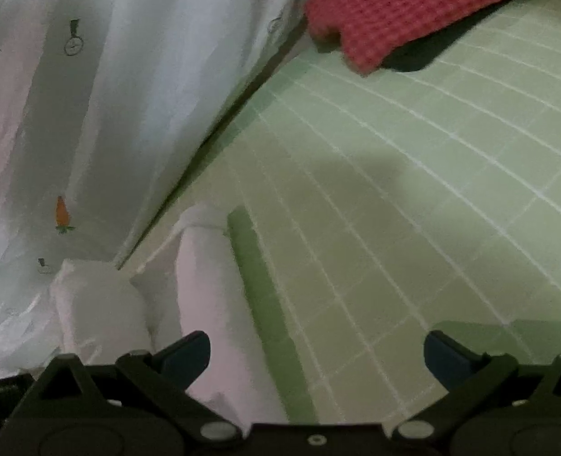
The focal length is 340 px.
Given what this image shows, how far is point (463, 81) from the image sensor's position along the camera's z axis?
0.234 meters

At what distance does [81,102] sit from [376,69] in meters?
0.377

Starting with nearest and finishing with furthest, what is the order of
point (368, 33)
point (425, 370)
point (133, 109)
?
point (425, 370) → point (368, 33) → point (133, 109)

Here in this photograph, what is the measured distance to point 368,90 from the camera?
315 mm

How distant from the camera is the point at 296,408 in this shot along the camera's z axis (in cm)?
19.0

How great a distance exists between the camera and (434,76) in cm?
26.0

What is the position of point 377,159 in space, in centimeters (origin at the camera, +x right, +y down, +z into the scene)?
(7.5, -5.5, 25.5)

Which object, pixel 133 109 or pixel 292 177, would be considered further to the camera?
pixel 133 109

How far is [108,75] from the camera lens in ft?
1.233

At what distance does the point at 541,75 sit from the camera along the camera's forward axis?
0.595 ft

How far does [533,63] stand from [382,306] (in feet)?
0.758

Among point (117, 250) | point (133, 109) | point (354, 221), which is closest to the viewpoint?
point (354, 221)

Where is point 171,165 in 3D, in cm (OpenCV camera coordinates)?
(-16.8, -9.6, 49.3)

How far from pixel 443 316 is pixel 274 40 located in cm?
47.5

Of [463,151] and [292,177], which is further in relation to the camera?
[292,177]

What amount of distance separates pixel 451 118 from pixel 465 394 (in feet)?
0.728

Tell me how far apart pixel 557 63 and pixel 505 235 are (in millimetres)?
166

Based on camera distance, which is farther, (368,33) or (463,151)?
(368,33)

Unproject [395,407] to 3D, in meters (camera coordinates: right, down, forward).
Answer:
(0.058, 0.093, 0.150)

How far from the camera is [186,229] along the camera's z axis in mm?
326

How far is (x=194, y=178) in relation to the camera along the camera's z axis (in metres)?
0.505

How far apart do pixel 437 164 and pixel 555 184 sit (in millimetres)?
84

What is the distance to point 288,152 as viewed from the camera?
350 mm
